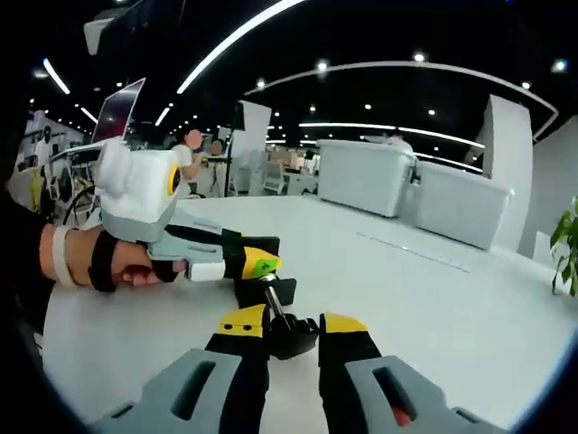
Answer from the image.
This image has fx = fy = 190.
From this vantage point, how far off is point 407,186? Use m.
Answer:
Around 0.692 m
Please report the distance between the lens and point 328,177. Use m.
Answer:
Around 0.830 m
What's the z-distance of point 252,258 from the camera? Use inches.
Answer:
Around 6.6 in
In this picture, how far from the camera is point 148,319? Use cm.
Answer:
Around 10.8 cm
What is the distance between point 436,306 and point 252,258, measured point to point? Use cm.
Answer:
Around 22.8 cm
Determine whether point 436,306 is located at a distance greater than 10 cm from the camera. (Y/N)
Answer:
Y
